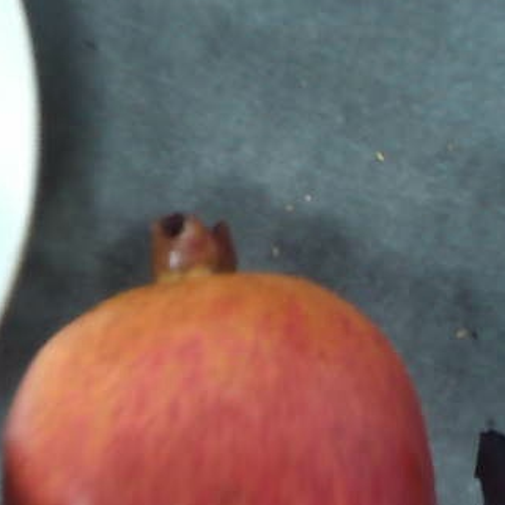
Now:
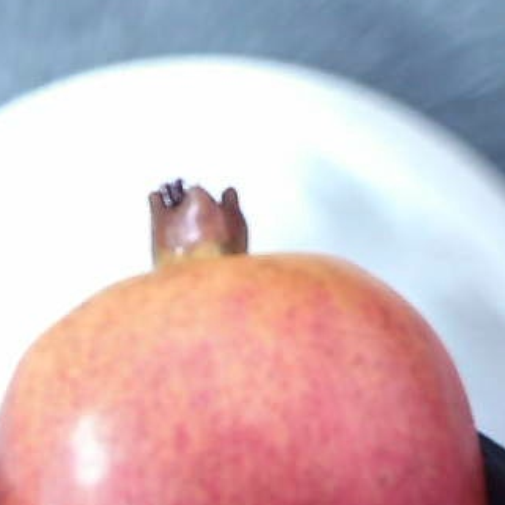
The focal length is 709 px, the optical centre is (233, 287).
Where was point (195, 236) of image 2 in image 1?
moved
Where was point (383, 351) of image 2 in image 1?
moved
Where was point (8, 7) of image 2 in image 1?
out of view
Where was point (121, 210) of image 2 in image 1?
out of view
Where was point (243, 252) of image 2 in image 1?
moved
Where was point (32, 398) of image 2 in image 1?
moved
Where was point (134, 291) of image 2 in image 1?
moved
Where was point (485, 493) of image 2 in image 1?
on the gripper
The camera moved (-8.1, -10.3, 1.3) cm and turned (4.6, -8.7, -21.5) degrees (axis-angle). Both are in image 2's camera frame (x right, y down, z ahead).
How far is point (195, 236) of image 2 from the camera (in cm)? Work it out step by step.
In image 1: it moved, so can't triangulate
Depth ≈ 10.5 cm
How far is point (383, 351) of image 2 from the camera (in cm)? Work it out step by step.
In image 1: it moved, so can't triangulate
Depth ≈ 9.0 cm
